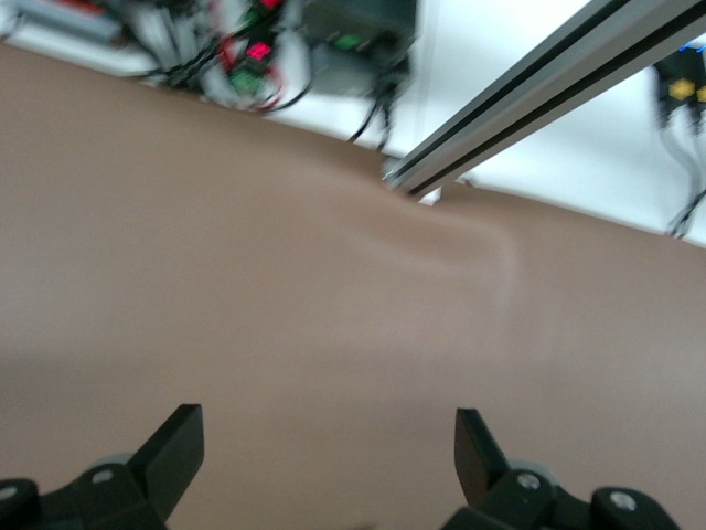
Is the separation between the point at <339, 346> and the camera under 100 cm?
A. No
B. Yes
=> B
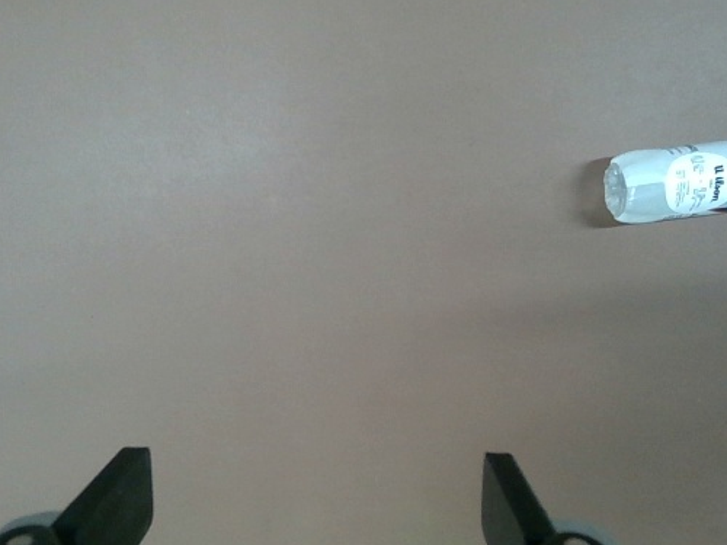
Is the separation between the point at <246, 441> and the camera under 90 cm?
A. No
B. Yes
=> B
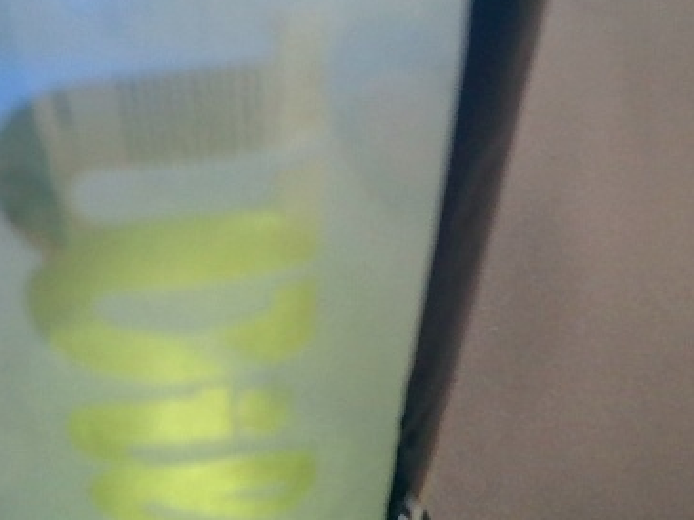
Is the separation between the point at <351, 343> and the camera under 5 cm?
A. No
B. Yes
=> A
